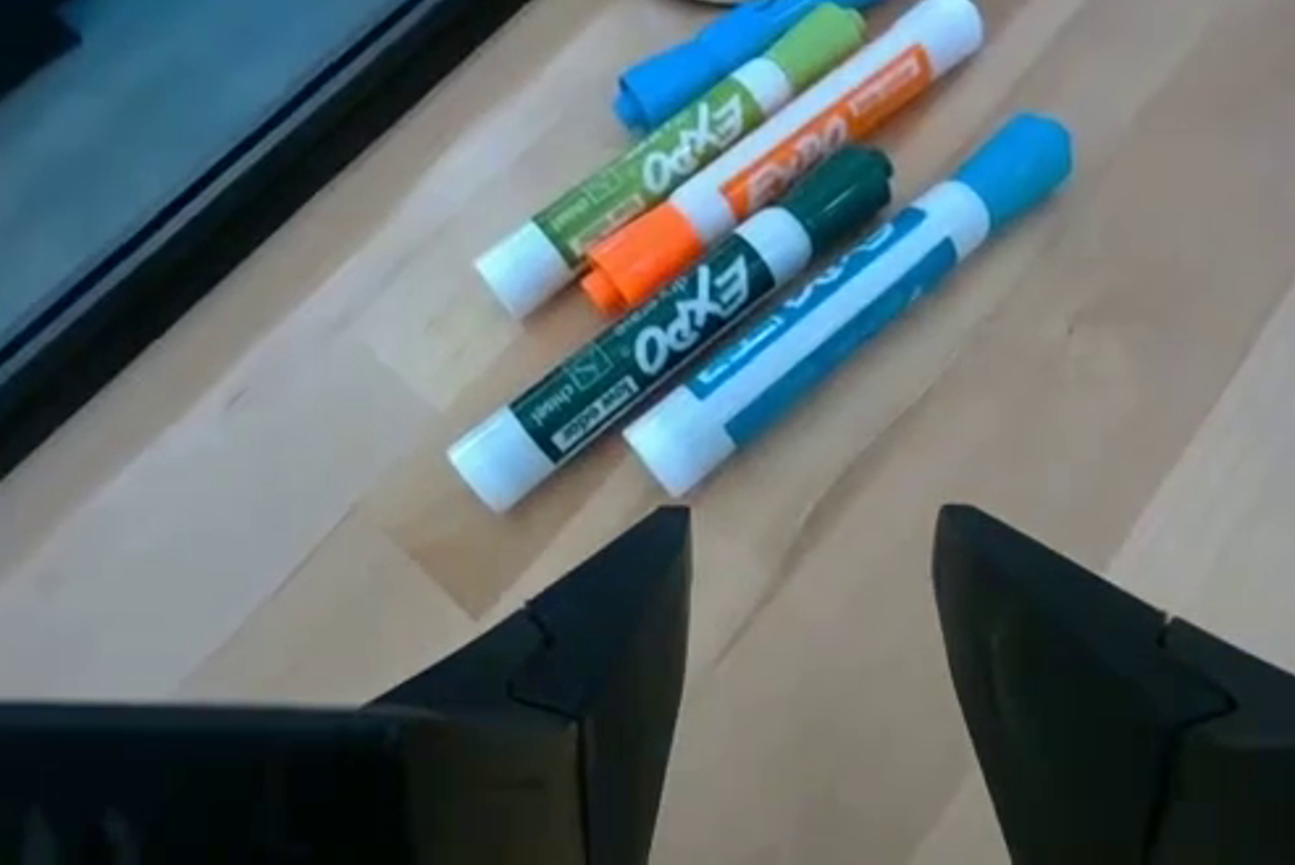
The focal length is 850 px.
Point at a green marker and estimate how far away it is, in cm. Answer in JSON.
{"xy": [534, 261], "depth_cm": 20.5}
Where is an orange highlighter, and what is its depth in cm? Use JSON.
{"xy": [936, 35], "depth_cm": 21.4}
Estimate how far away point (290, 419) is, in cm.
21.6
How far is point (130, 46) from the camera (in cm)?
194.8
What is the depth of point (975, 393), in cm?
18.0
